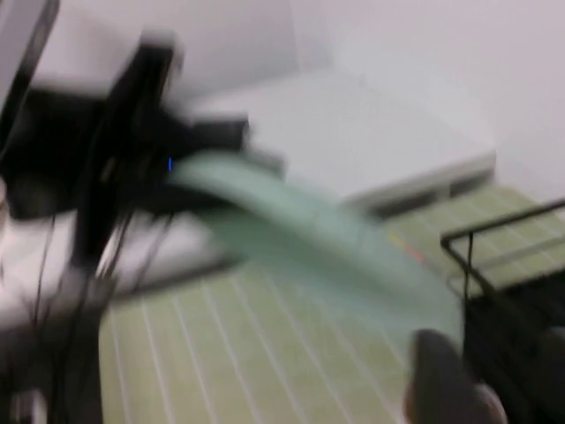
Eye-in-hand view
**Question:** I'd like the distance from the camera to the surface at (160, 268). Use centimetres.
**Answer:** 73.4 centimetres

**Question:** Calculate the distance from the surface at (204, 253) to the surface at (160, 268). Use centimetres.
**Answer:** 6.3 centimetres

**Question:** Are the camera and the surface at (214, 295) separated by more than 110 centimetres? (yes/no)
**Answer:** No

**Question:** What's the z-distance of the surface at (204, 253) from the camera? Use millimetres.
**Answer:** 752 millimetres

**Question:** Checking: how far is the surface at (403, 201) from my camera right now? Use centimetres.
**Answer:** 85.2 centimetres

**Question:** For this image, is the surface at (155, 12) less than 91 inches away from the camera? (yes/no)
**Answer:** Yes

